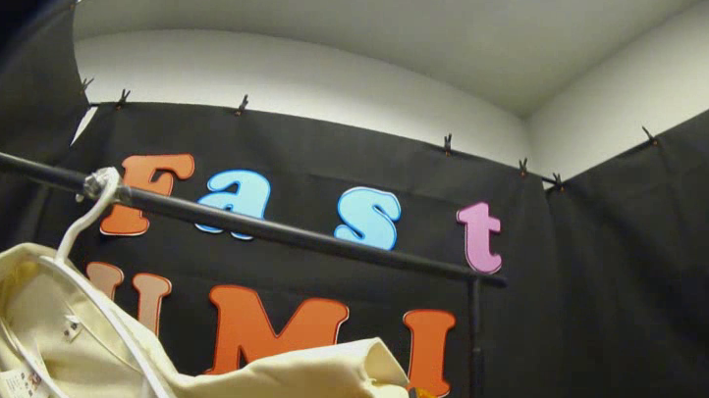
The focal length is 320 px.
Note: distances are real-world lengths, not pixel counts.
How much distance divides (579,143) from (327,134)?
1599mm

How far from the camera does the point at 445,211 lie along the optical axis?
3.605ft

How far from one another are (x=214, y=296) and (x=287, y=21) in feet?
6.496

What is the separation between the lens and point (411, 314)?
33.05 inches

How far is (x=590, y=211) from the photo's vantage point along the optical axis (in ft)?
3.675

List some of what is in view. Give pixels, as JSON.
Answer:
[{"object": "black cloth wall", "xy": [703, 296]}]

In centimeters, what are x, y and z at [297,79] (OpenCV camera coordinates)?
(-35.6, -80.6, 171.8)

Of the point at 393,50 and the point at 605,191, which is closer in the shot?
the point at 605,191

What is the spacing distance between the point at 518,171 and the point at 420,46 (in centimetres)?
123.9

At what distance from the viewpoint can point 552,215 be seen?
129.7cm

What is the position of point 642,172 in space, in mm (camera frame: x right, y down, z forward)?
(1178, -197, 895)

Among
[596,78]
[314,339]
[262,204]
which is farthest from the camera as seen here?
[596,78]

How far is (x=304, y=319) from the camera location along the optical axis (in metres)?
0.773

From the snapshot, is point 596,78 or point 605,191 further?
point 596,78

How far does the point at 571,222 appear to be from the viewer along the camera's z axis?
1187mm

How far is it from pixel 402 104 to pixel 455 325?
5.103 feet

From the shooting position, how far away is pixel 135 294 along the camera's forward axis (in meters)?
0.682

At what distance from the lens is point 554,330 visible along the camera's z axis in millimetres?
917
